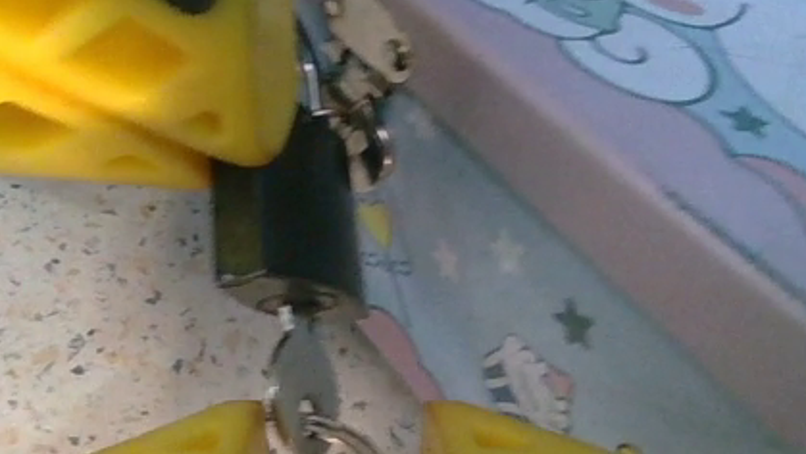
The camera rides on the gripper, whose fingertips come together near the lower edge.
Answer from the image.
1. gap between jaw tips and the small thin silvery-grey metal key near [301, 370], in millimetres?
11
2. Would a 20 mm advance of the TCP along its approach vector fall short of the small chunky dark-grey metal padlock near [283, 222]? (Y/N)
N.
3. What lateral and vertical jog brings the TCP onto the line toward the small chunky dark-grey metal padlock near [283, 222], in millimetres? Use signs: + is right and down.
[-7, -26]
